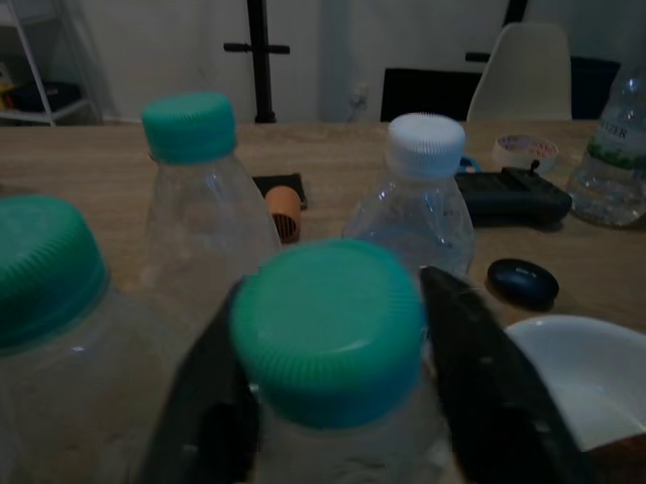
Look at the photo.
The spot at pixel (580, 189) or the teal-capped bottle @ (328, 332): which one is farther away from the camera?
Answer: The spot at pixel (580, 189).
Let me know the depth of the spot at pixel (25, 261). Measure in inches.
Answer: 3.2in.
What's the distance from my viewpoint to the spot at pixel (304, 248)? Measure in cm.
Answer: 8.6cm.
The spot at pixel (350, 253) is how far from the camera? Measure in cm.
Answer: 8.4cm.
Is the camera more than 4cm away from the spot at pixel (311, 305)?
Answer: Yes.
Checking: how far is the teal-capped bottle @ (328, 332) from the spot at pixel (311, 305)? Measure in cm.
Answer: 0.7cm.
